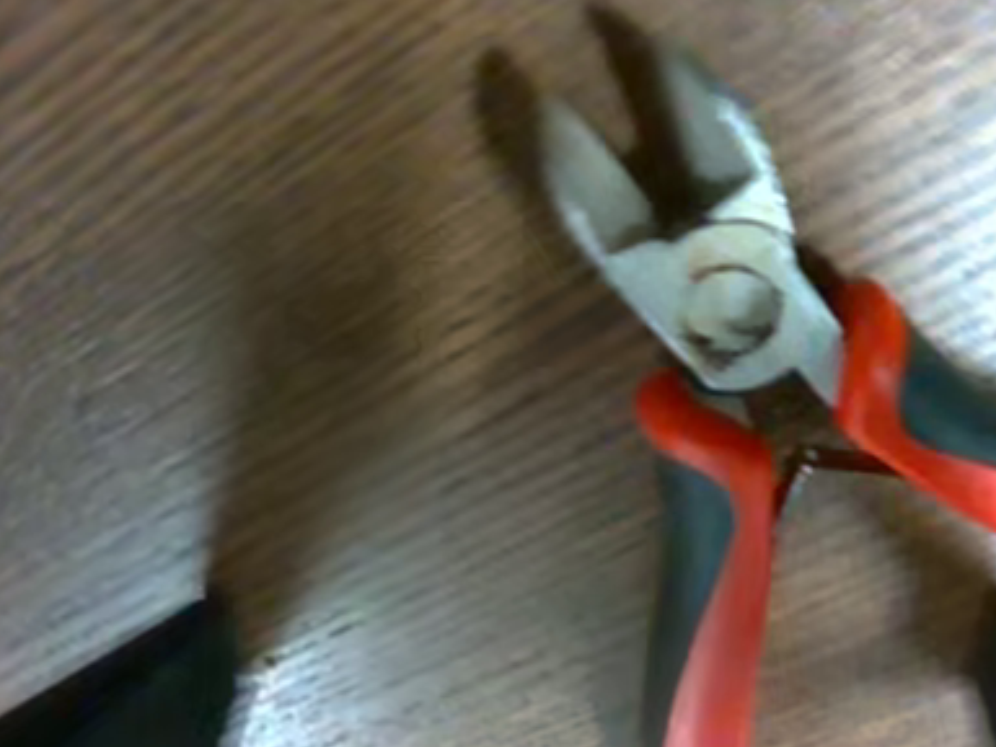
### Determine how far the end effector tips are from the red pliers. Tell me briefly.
The red pliers lies roughly 4.9 centimeters from the fingertips.

